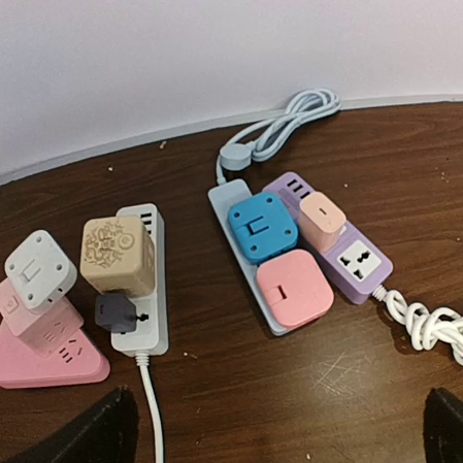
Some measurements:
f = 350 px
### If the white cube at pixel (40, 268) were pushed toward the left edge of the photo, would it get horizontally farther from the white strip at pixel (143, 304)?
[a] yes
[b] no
[a] yes

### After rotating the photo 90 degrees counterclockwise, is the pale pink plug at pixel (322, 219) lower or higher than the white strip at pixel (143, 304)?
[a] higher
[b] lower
[a] higher

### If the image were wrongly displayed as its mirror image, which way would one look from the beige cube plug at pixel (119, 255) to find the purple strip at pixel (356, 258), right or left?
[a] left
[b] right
[a] left

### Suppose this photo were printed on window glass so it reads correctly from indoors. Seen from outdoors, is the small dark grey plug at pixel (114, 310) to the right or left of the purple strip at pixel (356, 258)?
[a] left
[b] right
[b] right

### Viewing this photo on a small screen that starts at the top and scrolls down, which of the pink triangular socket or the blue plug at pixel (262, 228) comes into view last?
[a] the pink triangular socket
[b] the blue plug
[a] the pink triangular socket

